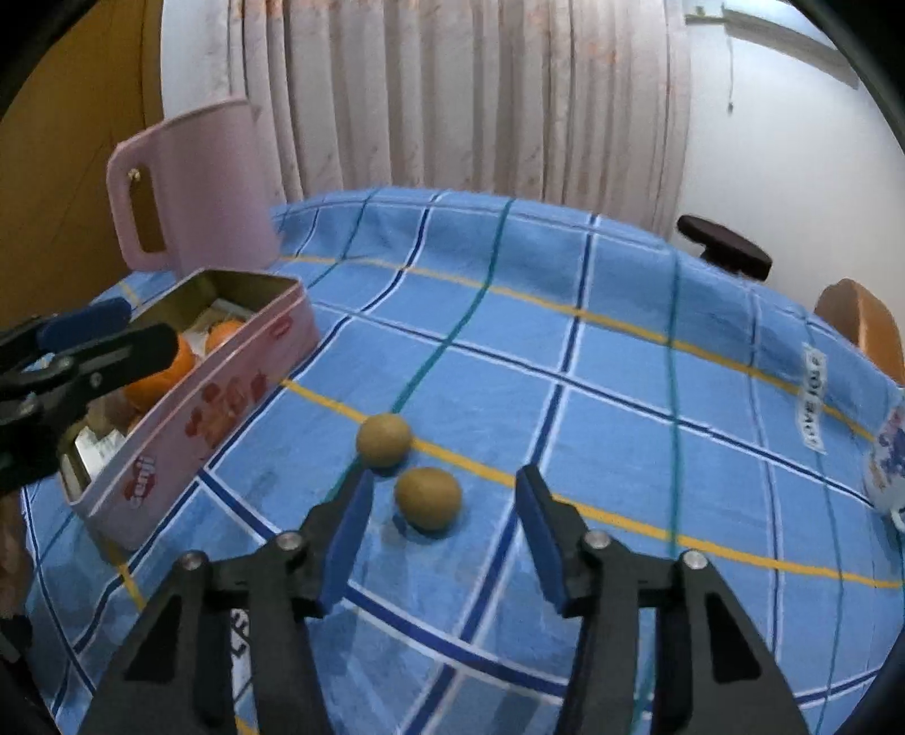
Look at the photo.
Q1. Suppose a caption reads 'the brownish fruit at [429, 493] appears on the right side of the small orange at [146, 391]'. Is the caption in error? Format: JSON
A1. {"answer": "no"}

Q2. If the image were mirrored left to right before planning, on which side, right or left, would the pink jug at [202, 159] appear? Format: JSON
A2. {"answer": "right"}

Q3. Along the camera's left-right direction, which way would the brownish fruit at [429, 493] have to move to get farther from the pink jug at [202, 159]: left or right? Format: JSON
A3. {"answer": "right"}

